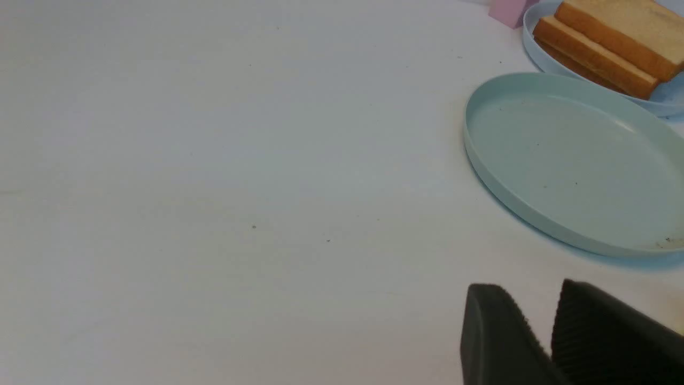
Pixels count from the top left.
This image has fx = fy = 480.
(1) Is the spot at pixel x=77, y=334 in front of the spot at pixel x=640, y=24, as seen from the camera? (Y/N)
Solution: Y.
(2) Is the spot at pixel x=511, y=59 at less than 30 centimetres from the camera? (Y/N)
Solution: N.
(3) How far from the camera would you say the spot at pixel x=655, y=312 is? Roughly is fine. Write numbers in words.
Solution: Twenty-eight centimetres.
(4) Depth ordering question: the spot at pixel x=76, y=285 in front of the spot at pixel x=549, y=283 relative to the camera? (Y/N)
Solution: Y.
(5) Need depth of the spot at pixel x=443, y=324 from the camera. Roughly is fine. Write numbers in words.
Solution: Twenty-five centimetres.
